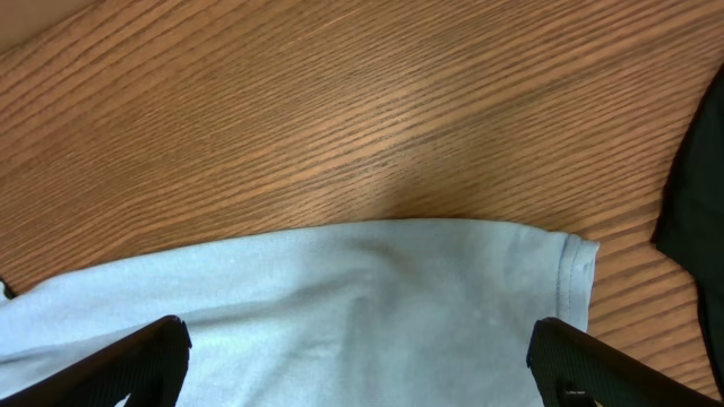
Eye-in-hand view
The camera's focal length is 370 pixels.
Prompt: Keeping the fabric at (368, 312) where it is, which way must the cloth at (690, 226) be moved to reach it, right or left?
Response: left

Prompt: Which way in the image, up or down, should the robot move the fabric at (368, 312) to put it at the cloth at (690, 226)?
Response: up

